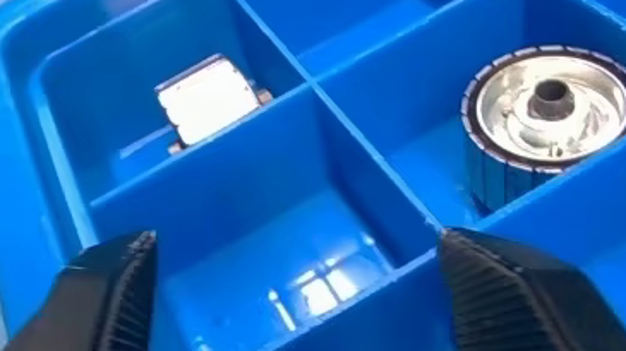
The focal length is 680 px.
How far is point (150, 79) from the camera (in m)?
0.190
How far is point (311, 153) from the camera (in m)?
0.167
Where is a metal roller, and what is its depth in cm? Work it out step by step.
Position in the image: (547, 107)
Opposite edges: (466, 151), (619, 64)
Size in the image = sqrt((619 - 466)**2 + (151 - 64)**2) = 176 px
Physical size ~ 3.7 cm
Depth = focal length * physical size / size in the image = 680 * 3.7 / 176 = 14.3 cm
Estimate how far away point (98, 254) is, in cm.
9.4
